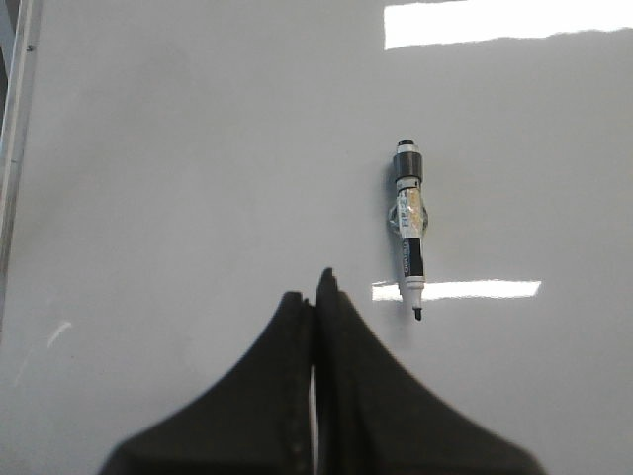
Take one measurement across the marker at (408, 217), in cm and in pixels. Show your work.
Actual span ≈ 12.9 cm
Endpoints: (406, 139), (412, 309)
Apparent span = sqrt((412 - 406)^2 + (309 - 139)^2) = 170 px
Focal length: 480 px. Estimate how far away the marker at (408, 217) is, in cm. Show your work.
Depth = focal length * actual span / apparent span = 480 * 12.9 / 170 = 36.4 cm
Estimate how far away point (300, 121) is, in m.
0.412
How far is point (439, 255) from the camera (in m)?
0.377
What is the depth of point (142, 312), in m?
0.380
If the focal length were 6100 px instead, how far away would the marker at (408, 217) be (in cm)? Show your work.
Depth = focal length * actual span / apparent span = 6100 * 12.9 / 170 = 462.9 cm
